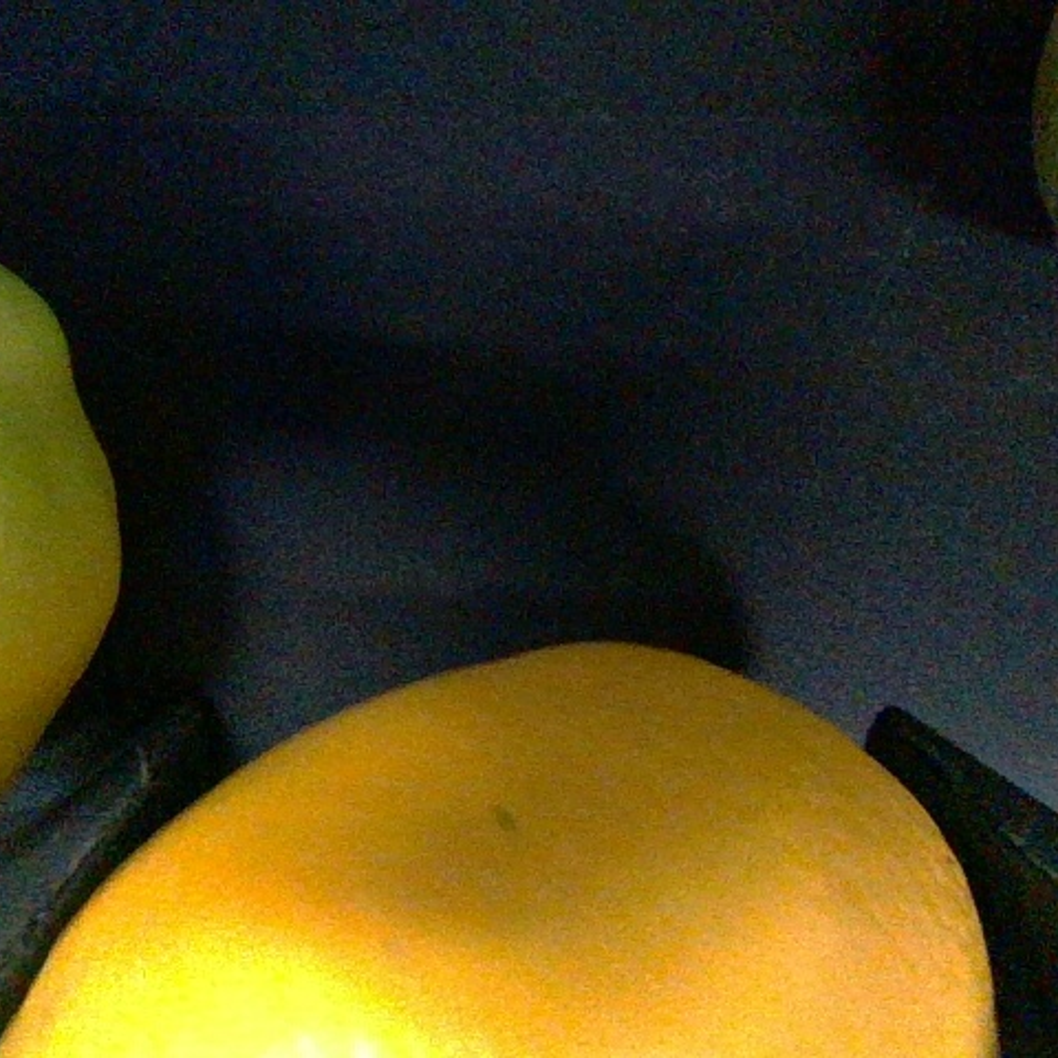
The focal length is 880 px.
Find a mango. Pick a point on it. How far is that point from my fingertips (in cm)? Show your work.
Where the fingertips would meet: at (530, 736), depth ≈ 10.0 cm
Mango: at (508, 880), depth ≈ 5.8 cm
Ahead = object depth - fingertip depth = 5.8 - 10.0 = -4.2 cm
Right of the fingertips ≈ -0.5 cm
Down from the fingertips ≈ 0.0 cm
Straight-line distance = sqrt(ahead^2 + right^2 + down^2) = sqrt((-4.2)^2 + (-0.5)^2 + 0.0^2) = 4.2 cm
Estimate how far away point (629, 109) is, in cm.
11.4
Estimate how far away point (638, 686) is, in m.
0.08
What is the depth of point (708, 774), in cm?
6.7
